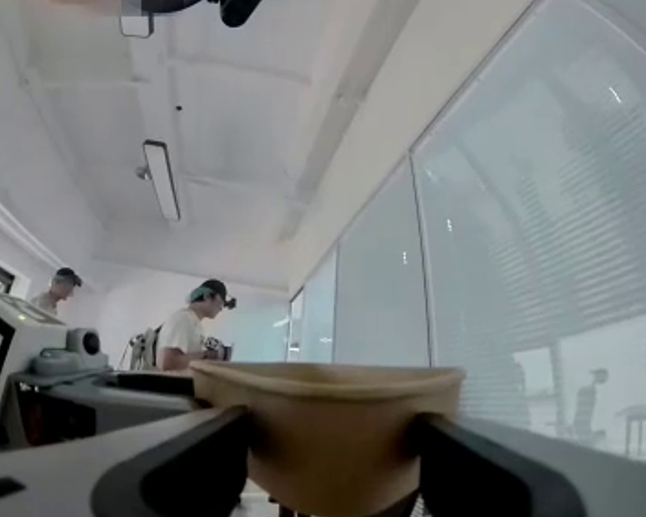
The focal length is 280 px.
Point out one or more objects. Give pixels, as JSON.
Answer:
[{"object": "container", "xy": [325, 439]}]

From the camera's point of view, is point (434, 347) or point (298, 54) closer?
point (434, 347)

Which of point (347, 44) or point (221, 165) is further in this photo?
point (221, 165)

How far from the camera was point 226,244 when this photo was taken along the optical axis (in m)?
4.065

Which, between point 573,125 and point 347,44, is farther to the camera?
point 347,44

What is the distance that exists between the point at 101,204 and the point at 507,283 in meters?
4.554

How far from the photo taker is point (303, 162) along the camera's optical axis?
2.860 meters

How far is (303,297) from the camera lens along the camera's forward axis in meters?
3.257

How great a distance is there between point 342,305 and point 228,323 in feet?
7.484

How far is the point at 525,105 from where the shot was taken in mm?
747

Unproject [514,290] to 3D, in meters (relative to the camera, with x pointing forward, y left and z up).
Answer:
(0.717, -0.571, -0.089)

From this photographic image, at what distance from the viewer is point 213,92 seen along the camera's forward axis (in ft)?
7.174

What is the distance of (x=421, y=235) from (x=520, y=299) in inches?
23.79

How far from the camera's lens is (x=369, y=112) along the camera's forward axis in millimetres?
2128

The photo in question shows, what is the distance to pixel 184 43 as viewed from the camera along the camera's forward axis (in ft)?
5.725

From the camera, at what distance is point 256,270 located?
407.8 cm

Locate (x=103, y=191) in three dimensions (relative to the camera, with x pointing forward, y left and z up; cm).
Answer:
(313.2, 289.2, 92.3)

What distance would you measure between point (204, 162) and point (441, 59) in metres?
2.551
